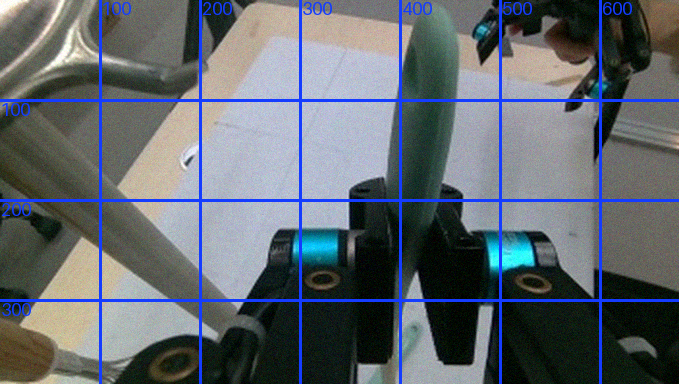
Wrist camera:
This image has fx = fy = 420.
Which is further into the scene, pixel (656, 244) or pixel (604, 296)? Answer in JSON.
{"value": "pixel (656, 244)"}
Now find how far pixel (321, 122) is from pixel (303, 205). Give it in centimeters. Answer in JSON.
{"value_cm": 13.3}
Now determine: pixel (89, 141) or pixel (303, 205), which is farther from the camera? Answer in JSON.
{"value": "pixel (89, 141)"}
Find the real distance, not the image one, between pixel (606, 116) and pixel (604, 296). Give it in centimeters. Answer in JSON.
{"value_cm": 24.1}
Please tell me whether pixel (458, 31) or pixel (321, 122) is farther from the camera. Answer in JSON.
{"value": "pixel (458, 31)"}
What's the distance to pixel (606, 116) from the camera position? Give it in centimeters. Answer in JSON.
{"value_cm": 54.4}
